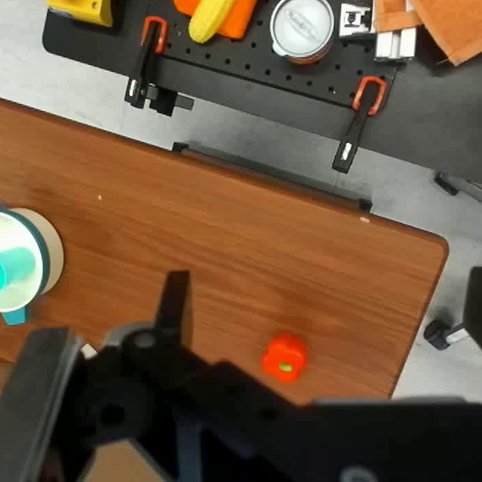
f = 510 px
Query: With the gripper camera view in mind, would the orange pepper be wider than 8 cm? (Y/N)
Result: N
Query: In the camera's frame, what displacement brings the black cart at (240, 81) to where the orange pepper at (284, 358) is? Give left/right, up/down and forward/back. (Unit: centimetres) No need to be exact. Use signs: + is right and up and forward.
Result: +5, -32, -4
